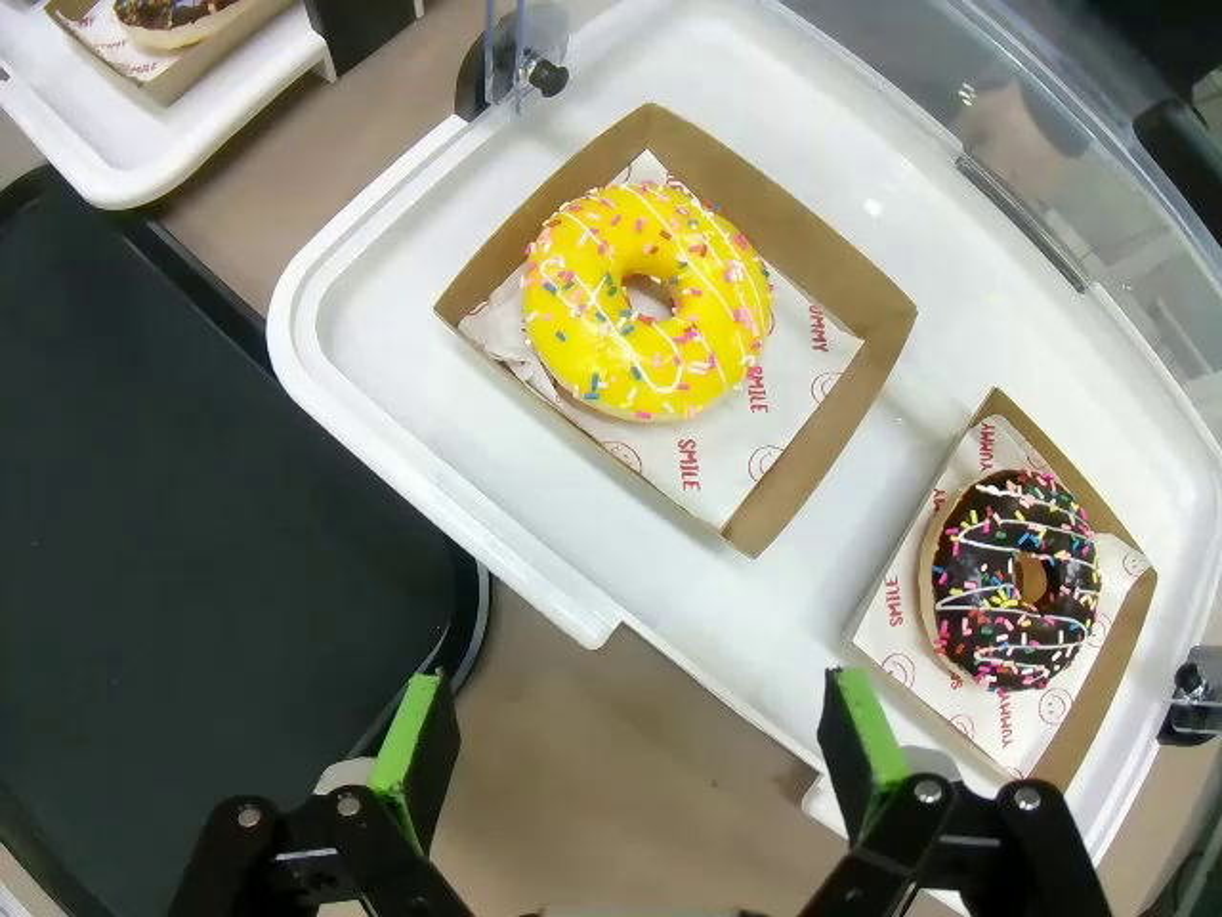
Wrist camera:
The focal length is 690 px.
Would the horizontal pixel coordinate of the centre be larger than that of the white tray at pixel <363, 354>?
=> Yes.
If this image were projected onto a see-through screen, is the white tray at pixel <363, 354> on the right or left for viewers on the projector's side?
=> Left.
